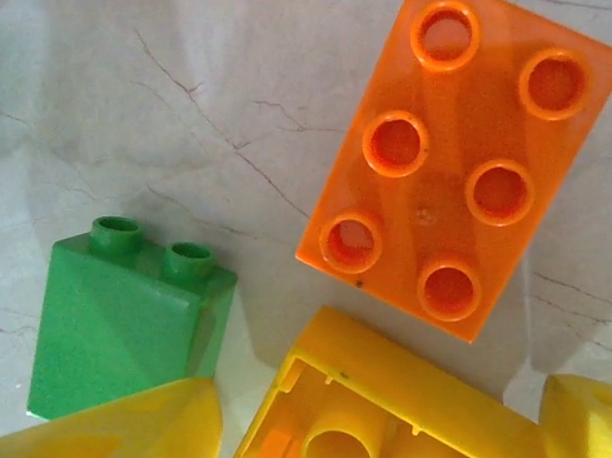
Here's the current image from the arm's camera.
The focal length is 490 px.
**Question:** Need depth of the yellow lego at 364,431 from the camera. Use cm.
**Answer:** 7.8 centimetres

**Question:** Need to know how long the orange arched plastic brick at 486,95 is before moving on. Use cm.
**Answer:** 4.6 centimetres

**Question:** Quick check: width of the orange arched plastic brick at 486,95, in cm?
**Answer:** 3.0 centimetres

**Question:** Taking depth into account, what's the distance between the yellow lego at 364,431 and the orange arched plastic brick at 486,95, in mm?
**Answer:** 55 millimetres

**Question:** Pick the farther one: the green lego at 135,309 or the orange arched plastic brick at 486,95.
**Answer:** the green lego

